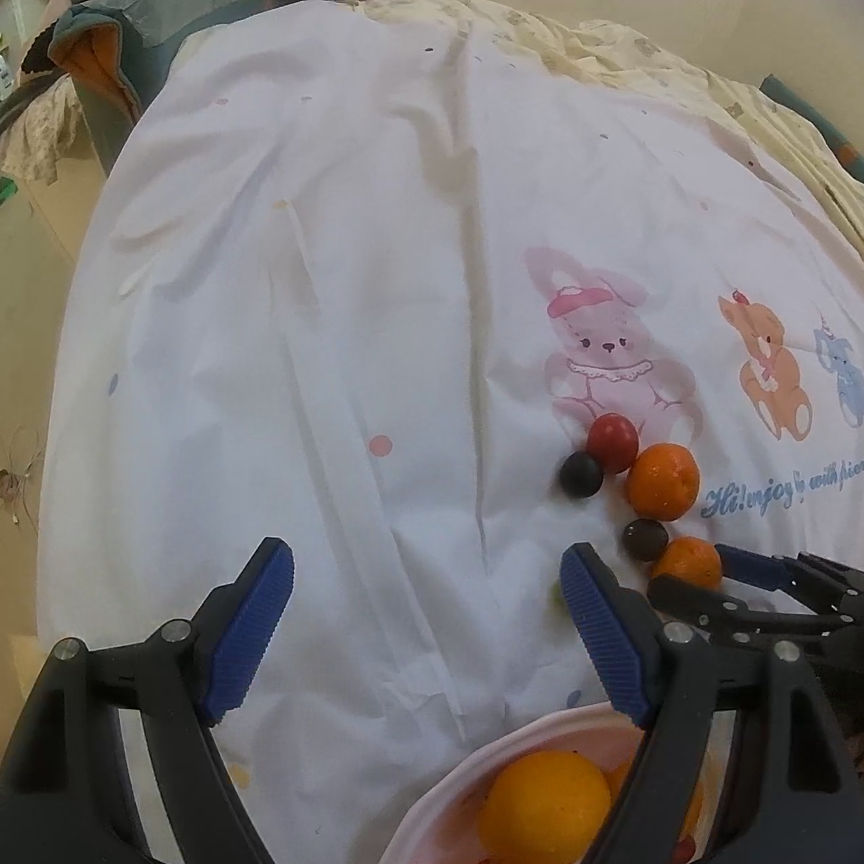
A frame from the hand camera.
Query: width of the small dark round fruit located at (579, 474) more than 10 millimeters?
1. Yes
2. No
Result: 1
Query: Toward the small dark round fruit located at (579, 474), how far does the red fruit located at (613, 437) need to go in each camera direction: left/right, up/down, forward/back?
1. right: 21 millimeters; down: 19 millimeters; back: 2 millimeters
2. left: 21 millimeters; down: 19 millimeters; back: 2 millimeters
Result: 2
